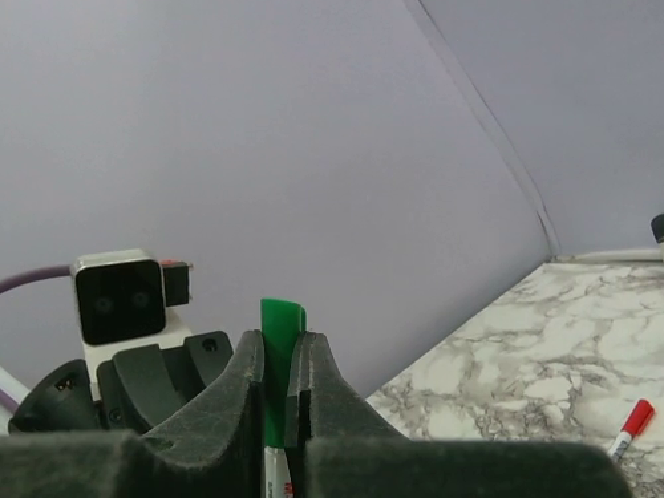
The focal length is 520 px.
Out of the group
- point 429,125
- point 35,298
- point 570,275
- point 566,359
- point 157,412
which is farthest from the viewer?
point 429,125

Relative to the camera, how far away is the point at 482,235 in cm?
89.2

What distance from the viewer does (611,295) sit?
0.691m

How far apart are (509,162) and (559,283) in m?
0.225

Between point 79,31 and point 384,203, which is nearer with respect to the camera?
point 79,31

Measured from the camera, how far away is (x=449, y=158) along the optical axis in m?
0.873

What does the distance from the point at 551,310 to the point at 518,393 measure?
7.22 inches

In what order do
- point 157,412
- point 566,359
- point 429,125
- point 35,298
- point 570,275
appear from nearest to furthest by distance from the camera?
point 157,412, point 566,359, point 35,298, point 570,275, point 429,125

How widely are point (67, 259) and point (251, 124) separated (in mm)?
322

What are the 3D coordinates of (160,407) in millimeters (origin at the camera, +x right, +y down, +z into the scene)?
(-69, 64, 205)

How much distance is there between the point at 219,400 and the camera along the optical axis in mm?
91

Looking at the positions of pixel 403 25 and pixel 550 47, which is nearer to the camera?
pixel 550 47

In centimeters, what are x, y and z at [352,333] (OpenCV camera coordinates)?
(3.2, 13.5, 82.3)

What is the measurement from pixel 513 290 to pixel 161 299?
2.356ft

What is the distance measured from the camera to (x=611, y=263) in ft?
2.520

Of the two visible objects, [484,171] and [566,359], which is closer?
[566,359]

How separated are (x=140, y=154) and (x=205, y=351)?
1.832 feet

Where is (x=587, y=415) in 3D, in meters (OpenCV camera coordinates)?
(0.251, 0.163, 0.513)

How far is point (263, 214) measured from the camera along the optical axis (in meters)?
0.778

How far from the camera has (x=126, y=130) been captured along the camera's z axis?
0.718 m

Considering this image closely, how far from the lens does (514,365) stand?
660 millimetres

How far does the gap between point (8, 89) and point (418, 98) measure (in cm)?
59.2

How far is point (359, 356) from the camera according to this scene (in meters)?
0.826
